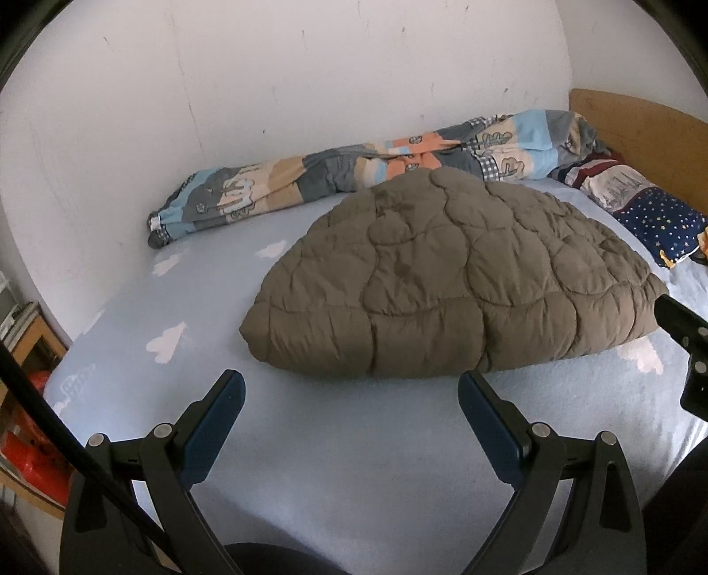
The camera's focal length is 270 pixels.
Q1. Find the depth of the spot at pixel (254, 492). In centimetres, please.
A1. 19.4 centimetres

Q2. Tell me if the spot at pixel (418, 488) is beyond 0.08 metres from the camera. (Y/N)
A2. Y

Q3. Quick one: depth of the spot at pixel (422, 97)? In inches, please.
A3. 37.6 inches

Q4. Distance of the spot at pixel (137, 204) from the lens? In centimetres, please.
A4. 74.6 centimetres

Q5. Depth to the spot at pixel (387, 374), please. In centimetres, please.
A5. 24.4 centimetres

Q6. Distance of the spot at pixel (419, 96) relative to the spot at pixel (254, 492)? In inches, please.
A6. 53.8 inches

